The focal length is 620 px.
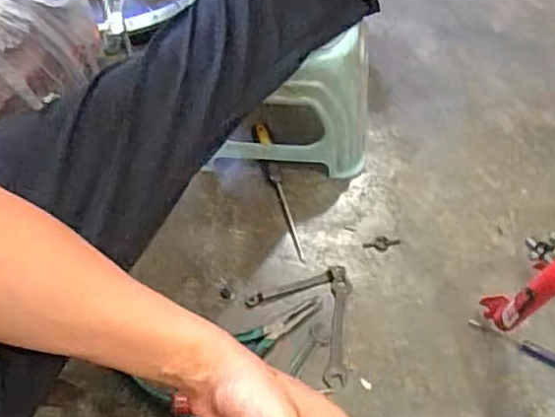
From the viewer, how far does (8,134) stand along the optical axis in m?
0.538

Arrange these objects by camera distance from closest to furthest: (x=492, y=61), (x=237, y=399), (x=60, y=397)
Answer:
(x=237, y=399) → (x=60, y=397) → (x=492, y=61)

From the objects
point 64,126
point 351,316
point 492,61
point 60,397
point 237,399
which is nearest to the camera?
point 237,399

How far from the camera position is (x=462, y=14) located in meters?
1.087

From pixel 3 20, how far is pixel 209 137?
0.818 ft

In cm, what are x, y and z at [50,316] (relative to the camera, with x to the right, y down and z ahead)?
(-14.4, 6.9, 38.8)

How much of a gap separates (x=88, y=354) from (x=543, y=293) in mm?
492

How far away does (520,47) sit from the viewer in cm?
105.5

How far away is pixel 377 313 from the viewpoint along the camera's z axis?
832mm

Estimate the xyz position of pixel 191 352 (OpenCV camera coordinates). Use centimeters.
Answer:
(-6.0, 10.0, 42.6)

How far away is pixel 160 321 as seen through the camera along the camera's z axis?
1.394 ft

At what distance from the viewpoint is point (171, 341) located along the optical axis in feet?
1.390

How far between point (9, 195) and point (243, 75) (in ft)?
1.088

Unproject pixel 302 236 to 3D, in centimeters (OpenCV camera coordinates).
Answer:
(3.6, 3.9, 87.8)

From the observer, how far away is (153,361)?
426 mm

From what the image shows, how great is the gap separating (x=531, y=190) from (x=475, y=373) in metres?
0.294

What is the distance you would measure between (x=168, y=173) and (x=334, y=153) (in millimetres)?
321

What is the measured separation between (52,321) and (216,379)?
11.7 centimetres

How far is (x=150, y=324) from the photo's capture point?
1.378 ft

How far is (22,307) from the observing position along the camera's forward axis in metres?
0.377

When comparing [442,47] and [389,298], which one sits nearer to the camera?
[389,298]

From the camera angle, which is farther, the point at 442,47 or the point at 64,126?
the point at 442,47

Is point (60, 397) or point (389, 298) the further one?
point (389, 298)
